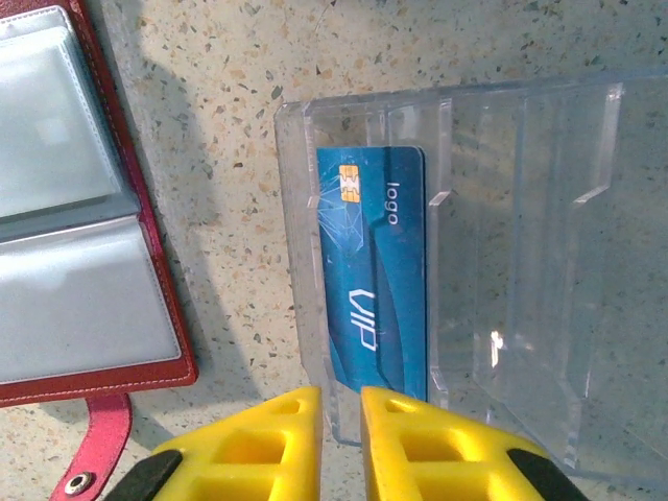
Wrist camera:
| deeper of the open holder at x=63, y=209 and the blue card at x=376, y=262 | The open holder. |
| the spot at x=626, y=63 to the blue card at x=376, y=262 straight line | 10.4 cm. |
| nearest to cam (the spot at x=626, y=63|the spot at x=212, y=385) | The spot at x=626, y=63. |
| 3D dist the open holder at x=63, y=209 to the spot at x=212, y=385 | 9.4 cm. |
| the spot at x=396, y=54 distance from viewpoint | 13.5 cm. |
| the spot at x=478, y=227 depth (from camera) | 15.0 cm. |
| sensor-to-spot at x=185, y=244 distance | 16.3 cm. |
